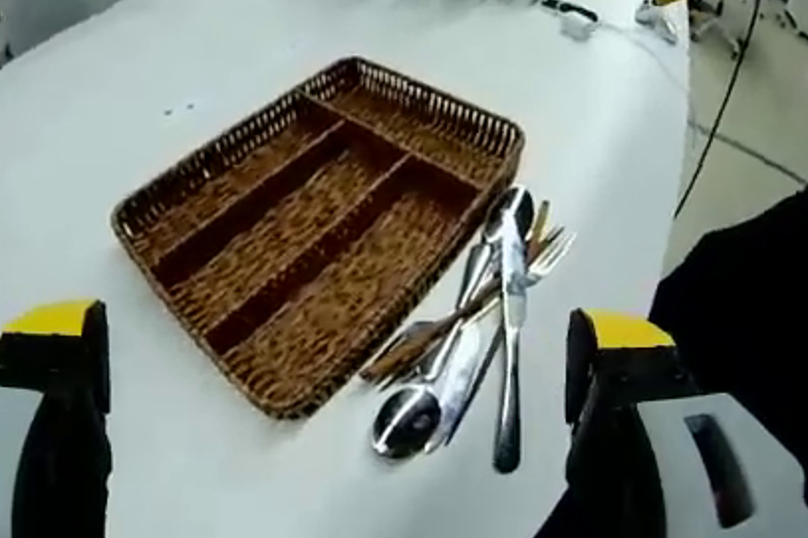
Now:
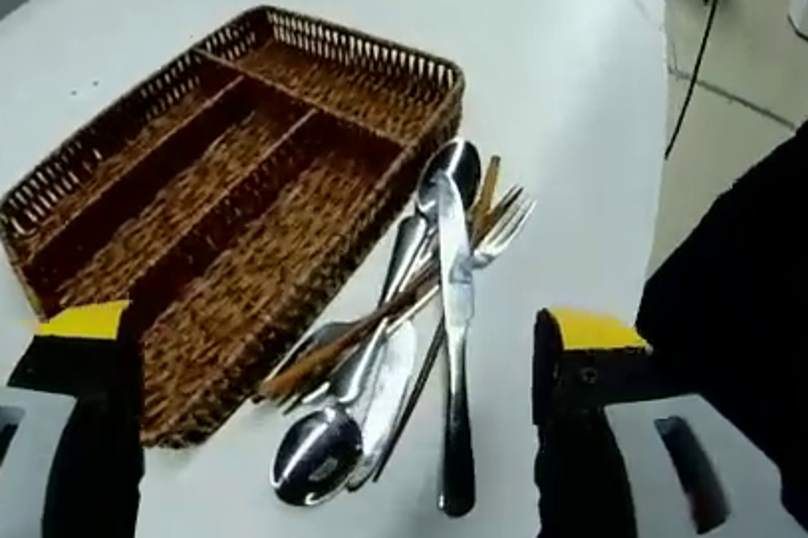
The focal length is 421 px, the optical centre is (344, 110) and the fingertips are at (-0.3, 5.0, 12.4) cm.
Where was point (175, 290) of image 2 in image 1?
[288, 293]
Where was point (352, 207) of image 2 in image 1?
[434, 234]
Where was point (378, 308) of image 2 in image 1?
[455, 311]
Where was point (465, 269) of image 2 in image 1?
[520, 285]
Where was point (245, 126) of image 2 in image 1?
[341, 161]
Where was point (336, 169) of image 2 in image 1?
[421, 204]
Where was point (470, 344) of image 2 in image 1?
[522, 341]
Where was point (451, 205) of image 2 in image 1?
[511, 237]
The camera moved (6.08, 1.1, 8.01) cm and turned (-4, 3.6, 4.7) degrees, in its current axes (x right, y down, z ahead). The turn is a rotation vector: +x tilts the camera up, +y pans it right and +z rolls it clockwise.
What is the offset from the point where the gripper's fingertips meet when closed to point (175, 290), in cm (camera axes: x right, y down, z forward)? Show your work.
Same point in image 1: (288, 293)
Lens distortion: too large to triangulate
Depth ≈ 25.2 cm
Right of the camera ≈ -11.5 cm
Down from the camera ≈ 12.3 cm
Offset = (right, down, depth) − fingertips = (-11.5, 12.3, 25.2) − (-0.3, 5.0, 12.4) = (-11.2, 7.3, 12.8) cm
Between the fingers? no
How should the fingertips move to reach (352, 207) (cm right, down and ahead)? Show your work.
Same point in image 1: (434, 234)
Lens distortion: too large to triangulate
Depth ≈ 29.9 cm
Right of the camera = (x − centre x) × depth ÷ focal length = (352 − 344) × 29.9 ÷ 421 = 0.6 cm
Down from the camera = (y − centre y) × depth ÷ focal length = (207 − 110) × 29.9 ÷ 421 = 6.9 cm
Offset = (right, down, depth) − fingertips = (0.6, 6.9, 29.9) − (-0.3, 5.0, 12.4) = (0.9, 1.9, 17.5) cm
Between the fingers? no
